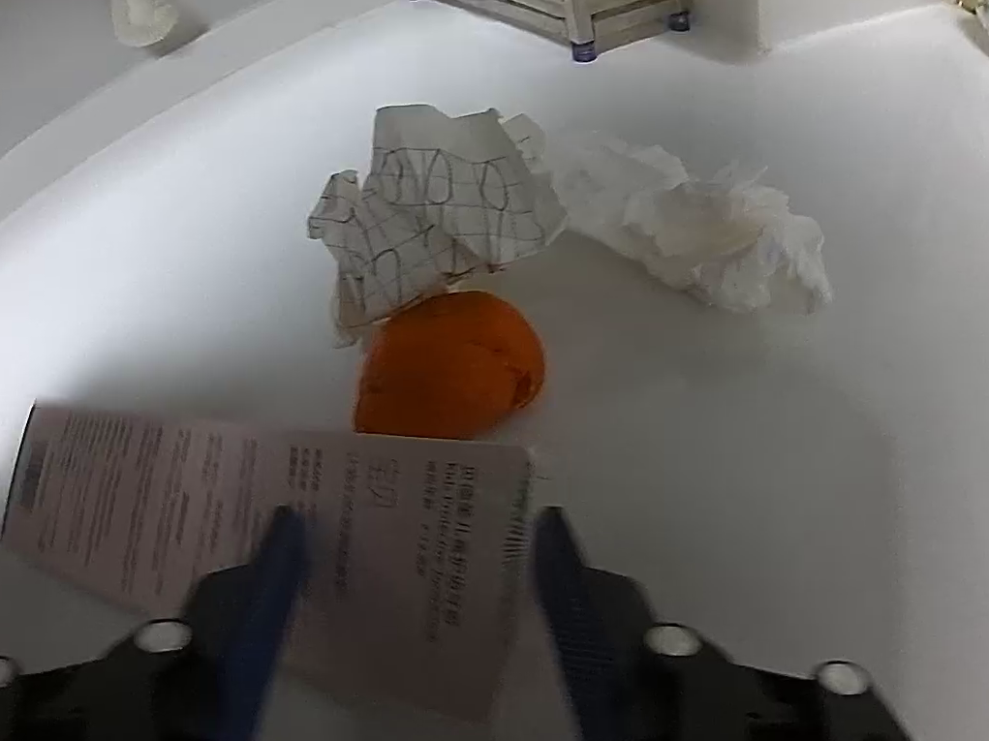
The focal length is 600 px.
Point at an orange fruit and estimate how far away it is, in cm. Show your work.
Location: (451, 366)
Endpoints: (365, 358), (545, 371)
Apparent size = sqrt((545 - 365)**2 + (371 - 358)**2) = 180 px
Real size ~ 4.3 cm
Depth = focal length * real size / apparent size = 600 * 4.3 / 180 = 14.3 cm
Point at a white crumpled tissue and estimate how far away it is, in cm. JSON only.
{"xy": [703, 232], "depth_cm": 13.5}
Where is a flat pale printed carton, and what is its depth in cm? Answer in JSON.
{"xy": [181, 492], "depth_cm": 14.3}
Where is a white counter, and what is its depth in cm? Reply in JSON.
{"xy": [897, 503], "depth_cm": 10.5}
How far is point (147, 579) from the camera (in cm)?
13.9
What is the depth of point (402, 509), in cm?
11.1
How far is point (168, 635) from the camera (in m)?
0.08
